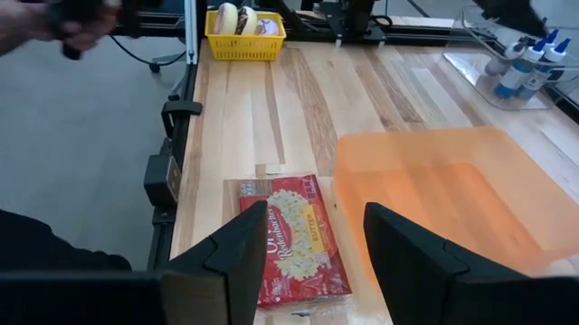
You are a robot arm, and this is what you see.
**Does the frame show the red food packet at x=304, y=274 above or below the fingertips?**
Below

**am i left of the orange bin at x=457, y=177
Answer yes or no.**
Yes

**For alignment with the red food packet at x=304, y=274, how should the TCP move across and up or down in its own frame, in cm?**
Right by 0.5 cm, then down by 15.8 cm

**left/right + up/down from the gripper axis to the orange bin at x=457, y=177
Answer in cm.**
Right by 24.2 cm, then down by 11.6 cm

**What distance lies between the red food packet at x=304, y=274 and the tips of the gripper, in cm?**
About 21.6 cm

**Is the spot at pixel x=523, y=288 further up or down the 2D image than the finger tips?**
Down

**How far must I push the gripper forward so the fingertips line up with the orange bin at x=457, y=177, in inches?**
About 12.2 in

